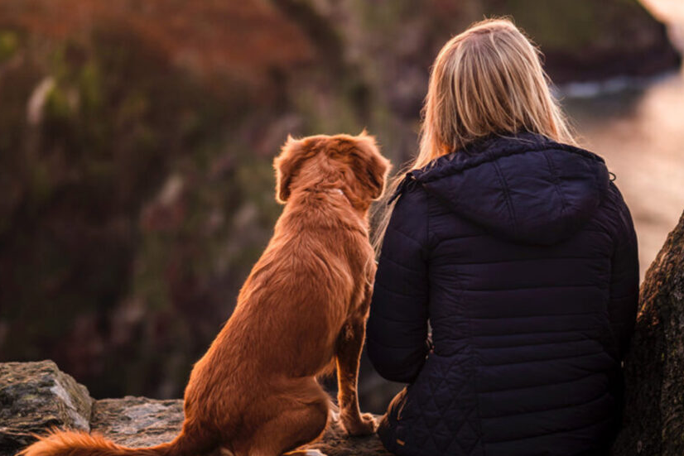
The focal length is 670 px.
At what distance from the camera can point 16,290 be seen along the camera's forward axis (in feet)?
49.8

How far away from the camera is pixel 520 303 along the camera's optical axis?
8.72 feet

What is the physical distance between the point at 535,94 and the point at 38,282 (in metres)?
14.8

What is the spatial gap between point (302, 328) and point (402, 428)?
63 centimetres

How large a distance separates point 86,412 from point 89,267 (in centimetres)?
1317

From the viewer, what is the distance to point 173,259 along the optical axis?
17.2m

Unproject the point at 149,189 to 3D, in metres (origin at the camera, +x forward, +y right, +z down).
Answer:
(17.36, -5.00, -1.01)

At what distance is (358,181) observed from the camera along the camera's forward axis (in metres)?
3.79

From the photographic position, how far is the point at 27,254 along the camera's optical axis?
50.6ft

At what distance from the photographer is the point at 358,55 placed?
72.3 ft

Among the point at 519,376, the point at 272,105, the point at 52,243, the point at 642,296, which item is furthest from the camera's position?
the point at 272,105

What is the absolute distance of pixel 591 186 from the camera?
8.56 ft

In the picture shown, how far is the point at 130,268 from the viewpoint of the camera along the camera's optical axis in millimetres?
16956

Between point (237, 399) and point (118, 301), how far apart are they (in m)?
14.4

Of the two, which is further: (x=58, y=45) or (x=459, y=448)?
(x=58, y=45)

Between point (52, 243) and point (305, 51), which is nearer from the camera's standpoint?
point (52, 243)

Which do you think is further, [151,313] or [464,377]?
[151,313]

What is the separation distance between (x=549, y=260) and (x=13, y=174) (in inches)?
619

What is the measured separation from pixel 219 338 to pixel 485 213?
1333mm

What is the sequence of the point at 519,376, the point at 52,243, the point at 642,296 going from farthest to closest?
the point at 52,243 → the point at 642,296 → the point at 519,376

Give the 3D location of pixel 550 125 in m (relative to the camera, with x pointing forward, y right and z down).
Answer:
(3.10, 0.96, -0.47)

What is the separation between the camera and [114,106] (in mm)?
17363

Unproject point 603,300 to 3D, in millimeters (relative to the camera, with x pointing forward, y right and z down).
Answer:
(2752, 1080, 302)
